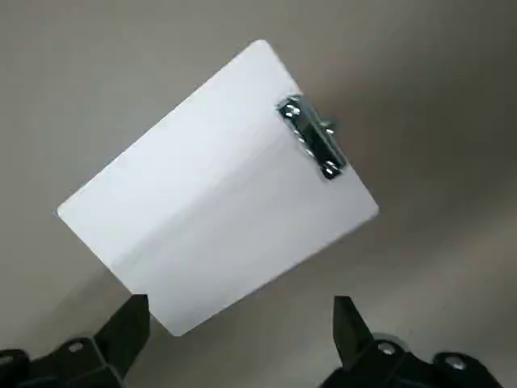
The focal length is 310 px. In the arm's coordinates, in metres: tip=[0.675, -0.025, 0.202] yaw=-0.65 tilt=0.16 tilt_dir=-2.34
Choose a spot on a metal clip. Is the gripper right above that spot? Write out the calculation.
Metal clip: pixel (315, 132)
Where the gripper would land: (258, 192)
Gap right in the image ≈ 0.060 m
Gap up in the image ≈ 0.065 m
Image right, in the arm's axes = (cos(yaw), sin(yaw)) = (cos(-0.65), sin(-0.65)) = (0.796, -0.605)
Image up, in the arm's axes = (-sin(yaw), cos(yaw)) = (0.605, 0.796)
Move = gap right * image right + gap up * image up = 0.060 * (0.796, -0.605) + 0.065 * (0.605, 0.796) = (0.087, 0.015) m
New position = tip + move = (0.675, -0.025) + (0.087, 0.015) = (0.762, -0.010) m
Length of the move = sqrt(0.087^2 + 0.015^2) = 0.088 m
Lined up (within 0.02 m)? 0.088 >= 0.02, so no
